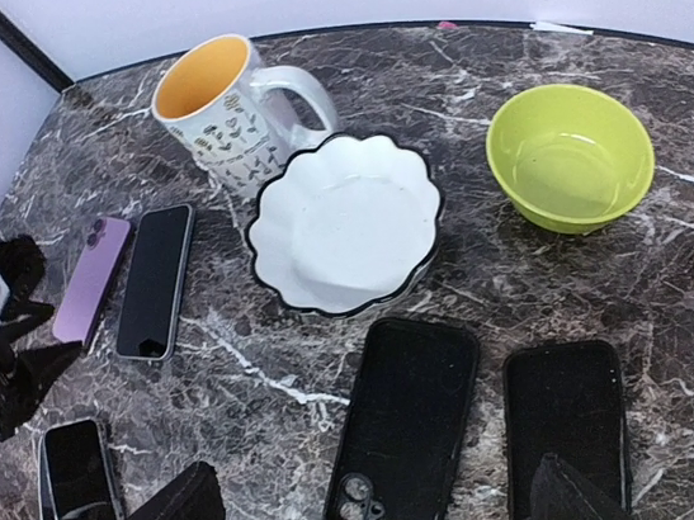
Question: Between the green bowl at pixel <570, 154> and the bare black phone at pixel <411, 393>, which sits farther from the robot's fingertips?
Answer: the green bowl

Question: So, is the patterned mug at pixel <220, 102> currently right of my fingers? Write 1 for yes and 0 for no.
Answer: 0

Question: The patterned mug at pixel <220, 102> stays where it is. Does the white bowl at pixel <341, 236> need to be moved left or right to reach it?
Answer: left

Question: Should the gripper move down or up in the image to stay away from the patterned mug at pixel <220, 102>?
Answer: down

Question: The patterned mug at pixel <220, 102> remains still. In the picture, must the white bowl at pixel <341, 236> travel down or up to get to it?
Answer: up

